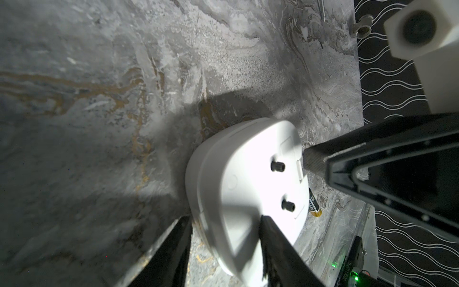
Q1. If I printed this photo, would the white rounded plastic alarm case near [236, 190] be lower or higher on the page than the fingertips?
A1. higher

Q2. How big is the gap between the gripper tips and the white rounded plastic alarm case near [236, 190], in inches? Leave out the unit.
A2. 1.1

